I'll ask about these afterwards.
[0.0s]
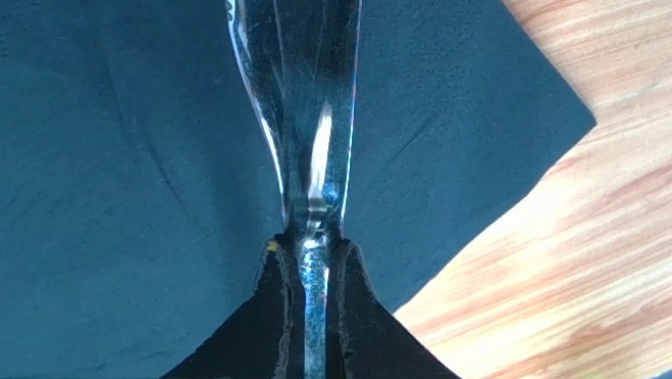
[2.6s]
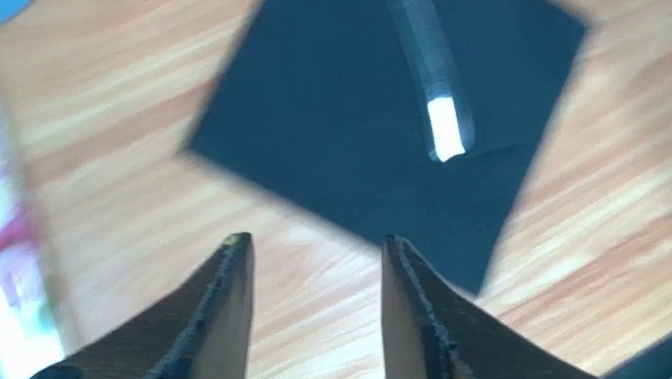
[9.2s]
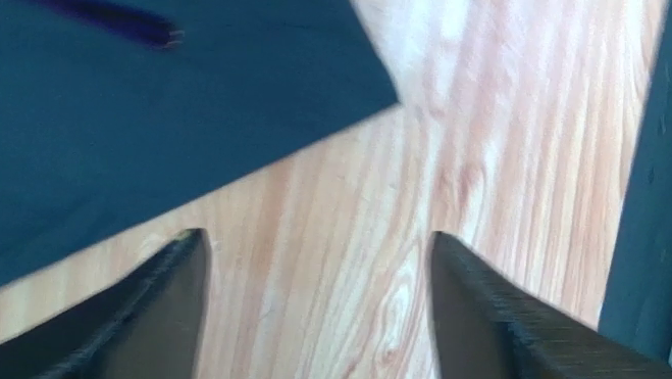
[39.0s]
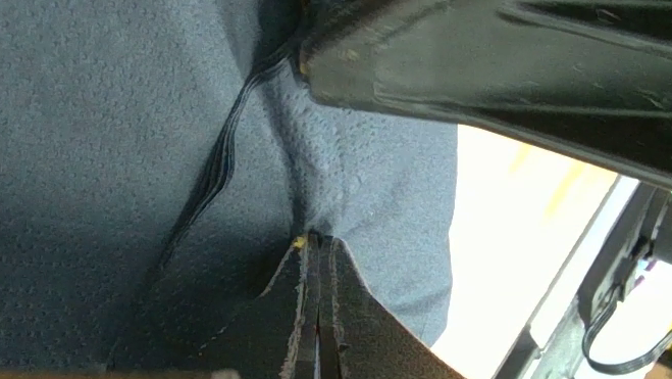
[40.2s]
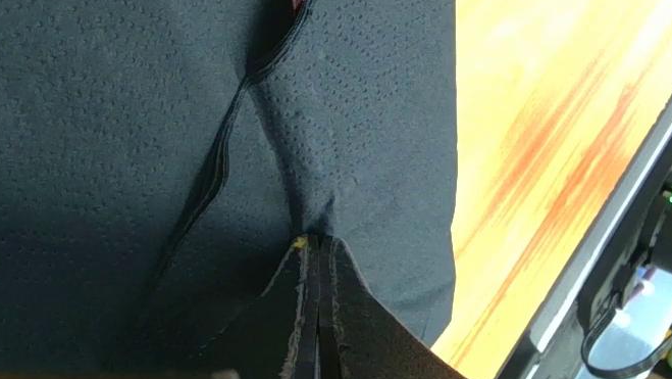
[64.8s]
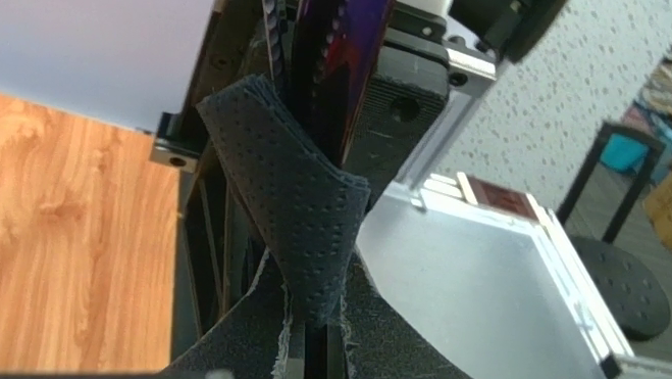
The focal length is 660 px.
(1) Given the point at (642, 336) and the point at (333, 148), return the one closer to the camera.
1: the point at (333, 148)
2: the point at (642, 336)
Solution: 1
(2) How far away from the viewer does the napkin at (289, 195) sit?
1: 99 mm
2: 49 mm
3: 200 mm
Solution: 1
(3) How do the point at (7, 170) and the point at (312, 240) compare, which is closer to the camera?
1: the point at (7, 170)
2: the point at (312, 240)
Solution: 2
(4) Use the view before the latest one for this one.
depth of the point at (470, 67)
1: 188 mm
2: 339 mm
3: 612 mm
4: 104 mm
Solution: 1
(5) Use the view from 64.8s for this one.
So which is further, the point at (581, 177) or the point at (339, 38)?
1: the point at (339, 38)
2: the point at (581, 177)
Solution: 2
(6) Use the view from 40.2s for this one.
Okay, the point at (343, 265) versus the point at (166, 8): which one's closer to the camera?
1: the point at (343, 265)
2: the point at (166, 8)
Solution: 2
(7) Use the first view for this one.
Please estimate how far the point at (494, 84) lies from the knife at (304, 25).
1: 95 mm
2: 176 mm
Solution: 1
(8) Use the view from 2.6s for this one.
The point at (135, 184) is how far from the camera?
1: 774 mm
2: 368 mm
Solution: 2
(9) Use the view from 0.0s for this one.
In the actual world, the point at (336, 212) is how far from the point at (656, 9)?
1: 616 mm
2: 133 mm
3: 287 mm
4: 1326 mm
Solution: 2
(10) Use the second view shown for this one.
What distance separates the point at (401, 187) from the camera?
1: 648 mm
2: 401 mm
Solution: 2
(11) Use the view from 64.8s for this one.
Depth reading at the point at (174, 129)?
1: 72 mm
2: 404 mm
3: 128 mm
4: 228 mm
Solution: 4
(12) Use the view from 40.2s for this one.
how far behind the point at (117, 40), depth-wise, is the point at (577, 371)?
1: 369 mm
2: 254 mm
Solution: 1
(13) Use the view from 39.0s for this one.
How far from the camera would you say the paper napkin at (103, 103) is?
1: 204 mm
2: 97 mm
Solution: 2
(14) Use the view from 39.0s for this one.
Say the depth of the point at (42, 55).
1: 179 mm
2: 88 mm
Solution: 2
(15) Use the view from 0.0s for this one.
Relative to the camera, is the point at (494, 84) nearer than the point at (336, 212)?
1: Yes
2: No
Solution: 2
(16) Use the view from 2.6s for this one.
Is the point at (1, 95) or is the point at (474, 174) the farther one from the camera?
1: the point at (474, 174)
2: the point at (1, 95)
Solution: 1
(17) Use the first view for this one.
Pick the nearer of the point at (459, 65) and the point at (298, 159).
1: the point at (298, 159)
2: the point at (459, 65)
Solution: 1
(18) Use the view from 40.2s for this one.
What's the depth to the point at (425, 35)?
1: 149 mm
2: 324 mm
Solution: 1
